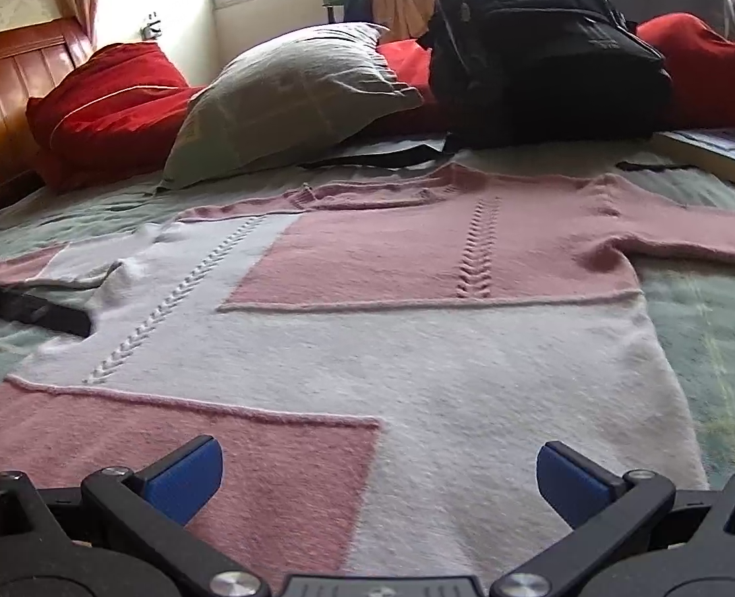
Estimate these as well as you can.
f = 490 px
Input: Which one's nearer, the surface at (258, 119) or the surface at (550, 291)?
Output: the surface at (550, 291)
Input: What's the depth of the grey square pillow at (293, 100) in this frame?
Output: approx. 733 mm
Input: Tell me how far into the scene the black fabric backpack at (542, 49) sits, measured from the camera.
Output: approx. 551 mm
Input: Check whether the pink-and-white knitted sweater at (398, 325) lies at a greater depth than the surface at (523, 208).
Output: no
Input: Estimate how far from the lens the surface at (381, 182) is.
Output: approx. 574 mm
Input: Depth of the surface at (191, 351) from the viewer?
Output: approx. 296 mm
Input: What distance is the surface at (165, 452) from the camera at?
Output: approx. 221 mm
Input: Guess how far the surface at (637, 242) is from the lens.
Output: approx. 315 mm
